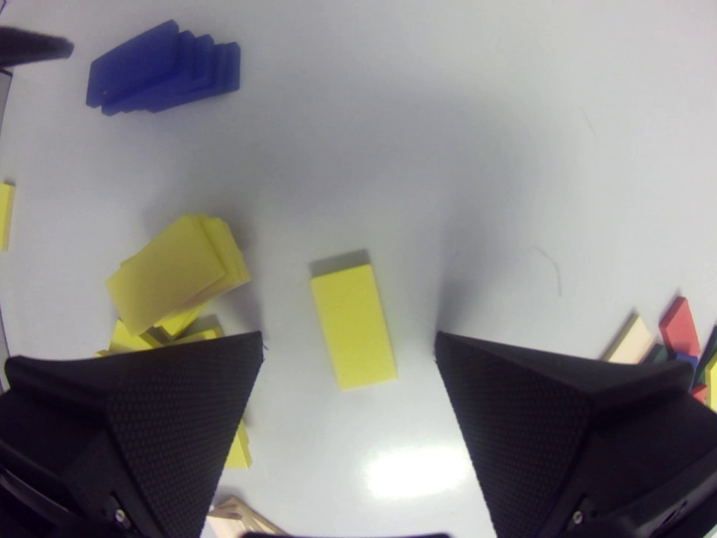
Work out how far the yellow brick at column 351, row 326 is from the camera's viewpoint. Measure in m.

Approx. 0.114 m.

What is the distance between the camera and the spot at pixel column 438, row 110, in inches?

Approx. 4.4 in.

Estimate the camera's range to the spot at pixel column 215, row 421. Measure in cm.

Approx. 8.1 cm.

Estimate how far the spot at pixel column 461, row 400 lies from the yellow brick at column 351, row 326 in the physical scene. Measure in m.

Approx. 0.044 m.

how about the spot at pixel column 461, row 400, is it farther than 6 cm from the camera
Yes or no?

Yes.

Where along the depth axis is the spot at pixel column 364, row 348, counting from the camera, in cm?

Approx. 11.4 cm.

